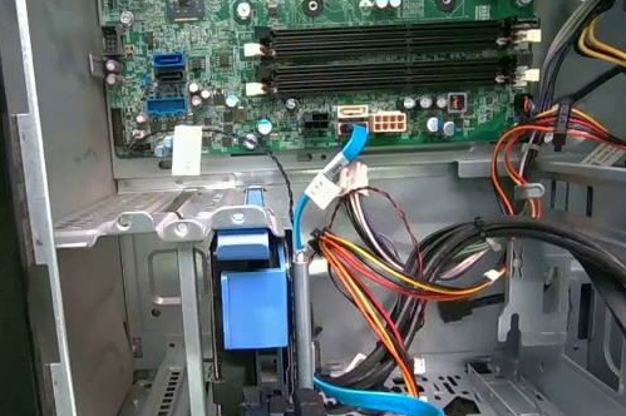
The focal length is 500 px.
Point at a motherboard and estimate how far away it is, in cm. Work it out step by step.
Pixel: (285, 29)
Endpoints: (103, 33), (528, 33)
Apparent span = 528 - 103 = 425 px
Physical span ≈ 23.3 cm
Depth = focal length × physical span / apparent span = 500 × 23.3 / 425 = 27.4 cm
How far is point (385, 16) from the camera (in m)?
0.278
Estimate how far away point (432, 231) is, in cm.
31.1
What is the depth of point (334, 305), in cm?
32.2
